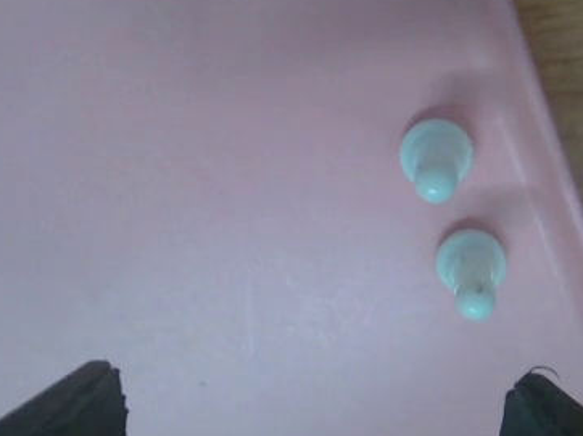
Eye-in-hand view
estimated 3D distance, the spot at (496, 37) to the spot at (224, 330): 100 mm
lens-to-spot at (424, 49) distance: 131 mm
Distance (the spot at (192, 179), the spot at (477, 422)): 97 mm
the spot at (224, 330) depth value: 171 mm
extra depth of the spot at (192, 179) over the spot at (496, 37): 28 mm
